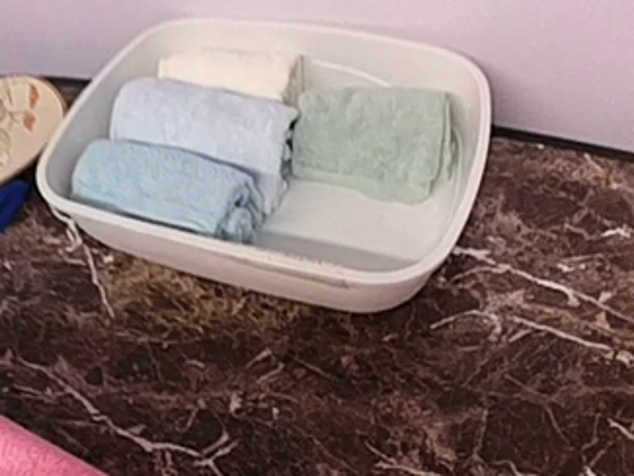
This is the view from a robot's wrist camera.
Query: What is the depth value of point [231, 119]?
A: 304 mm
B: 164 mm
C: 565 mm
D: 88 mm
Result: C
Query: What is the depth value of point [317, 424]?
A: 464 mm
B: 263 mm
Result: A
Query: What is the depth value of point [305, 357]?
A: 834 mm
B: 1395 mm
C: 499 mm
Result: C
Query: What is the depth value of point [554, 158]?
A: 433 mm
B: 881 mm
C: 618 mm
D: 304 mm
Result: C
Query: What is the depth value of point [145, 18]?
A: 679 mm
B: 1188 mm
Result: A
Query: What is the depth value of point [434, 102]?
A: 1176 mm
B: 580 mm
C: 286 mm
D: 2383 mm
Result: B
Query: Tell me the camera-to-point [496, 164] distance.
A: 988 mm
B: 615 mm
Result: B
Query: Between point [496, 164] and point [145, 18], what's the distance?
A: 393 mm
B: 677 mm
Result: A
